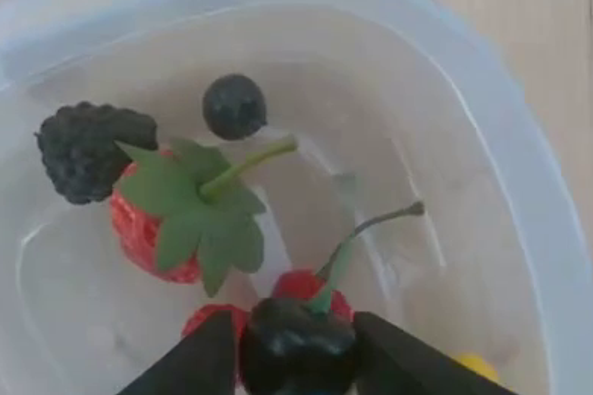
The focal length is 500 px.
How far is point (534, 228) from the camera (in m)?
0.14
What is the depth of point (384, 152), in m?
0.13
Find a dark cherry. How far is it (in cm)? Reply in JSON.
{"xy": [299, 368], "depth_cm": 9.3}
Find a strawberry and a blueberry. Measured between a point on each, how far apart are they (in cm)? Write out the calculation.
Strawberry: at (170, 222), depth ≈ 10.3 cm
Blueberry: at (235, 104), depth ≈ 11.5 cm
Offset across the image ≈ 3.1 cm
Depth offset = 11.5 - 10.3 = 1.2 cm
Total distance = √(offset across the image² + depth offset²) = √(3.1² + 1.2²) = 3.3 cm
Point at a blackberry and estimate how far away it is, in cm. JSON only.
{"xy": [84, 151], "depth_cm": 10.9}
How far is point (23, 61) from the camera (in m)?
0.13
